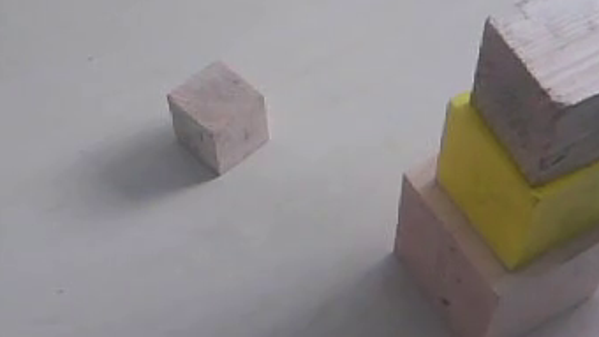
Query: If the yellow cube seen at <522, 221> should be pushed away from the grainy wood cube seen at <217, 110>, do the fingers go on its left or right side in the camera image?
Result: left
Query: In top-left-origin pixel coordinates, would checking whether the y of the grainy wood cube seen at <217, 110> is below the y of the yellow cube seen at <522, 221> numerically return true?
Result: yes
Query: Which direction, right or left, is a sideways-moving arm going if it passes over the yellow cube seen at <522, 221> before the grainy wood cube seen at <217, 110>?
Result: left
Query: If the photo were flipped upside down, which of the grainy wood cube seen at <217, 110> or the yellow cube seen at <522, 221> would end up nearer the bottom edge?
Result: the grainy wood cube
